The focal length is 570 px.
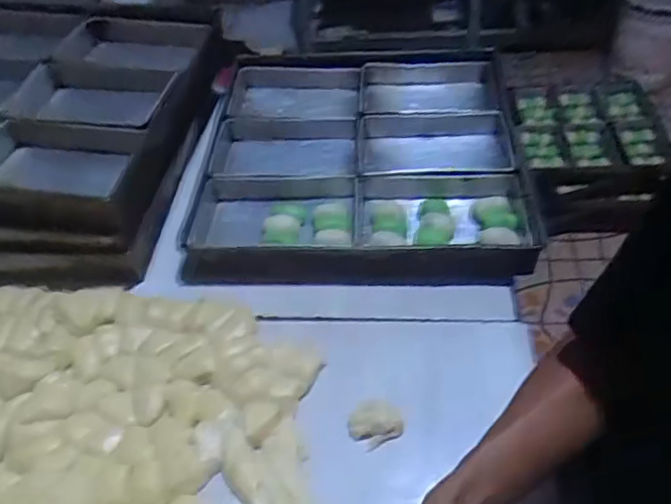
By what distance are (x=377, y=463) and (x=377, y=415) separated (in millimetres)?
48

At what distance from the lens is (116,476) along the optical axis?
1.825 ft

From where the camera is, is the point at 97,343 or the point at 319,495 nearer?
the point at 319,495

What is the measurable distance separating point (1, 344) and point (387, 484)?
0.469m

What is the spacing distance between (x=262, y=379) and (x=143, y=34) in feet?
2.101

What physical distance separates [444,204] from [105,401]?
1.598 feet

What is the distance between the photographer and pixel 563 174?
1766mm

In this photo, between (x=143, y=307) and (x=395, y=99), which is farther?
(x=395, y=99)

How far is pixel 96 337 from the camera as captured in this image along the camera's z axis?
0.669m

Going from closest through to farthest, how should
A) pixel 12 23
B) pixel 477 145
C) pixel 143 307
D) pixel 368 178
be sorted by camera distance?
pixel 143 307, pixel 368 178, pixel 477 145, pixel 12 23

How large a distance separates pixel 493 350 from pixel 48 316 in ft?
1.717

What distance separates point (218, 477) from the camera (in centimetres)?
55.3

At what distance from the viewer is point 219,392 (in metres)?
0.608

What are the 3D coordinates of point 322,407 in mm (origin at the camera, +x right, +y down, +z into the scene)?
(-13, 165, 601)

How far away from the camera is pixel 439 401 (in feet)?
2.025

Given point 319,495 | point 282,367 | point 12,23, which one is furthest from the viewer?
point 12,23

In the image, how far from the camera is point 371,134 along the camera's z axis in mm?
882

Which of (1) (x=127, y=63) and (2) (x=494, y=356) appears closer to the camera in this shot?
(2) (x=494, y=356)

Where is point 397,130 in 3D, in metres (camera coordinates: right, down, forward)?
(0.095, -0.186, 0.873)

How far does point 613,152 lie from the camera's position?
1.875 meters

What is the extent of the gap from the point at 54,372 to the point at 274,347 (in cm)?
24.6

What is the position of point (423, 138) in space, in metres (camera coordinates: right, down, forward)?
(0.136, -0.175, 0.877)

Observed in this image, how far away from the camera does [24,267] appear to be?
740mm
